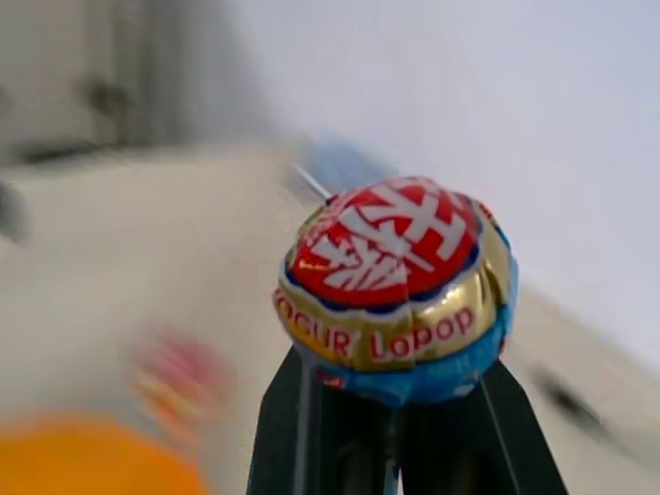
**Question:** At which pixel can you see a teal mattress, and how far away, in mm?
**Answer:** Can't see any teal mattress

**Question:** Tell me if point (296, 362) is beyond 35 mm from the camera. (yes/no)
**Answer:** Yes

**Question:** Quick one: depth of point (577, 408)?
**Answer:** 473 mm

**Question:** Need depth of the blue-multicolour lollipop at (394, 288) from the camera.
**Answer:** 57 mm

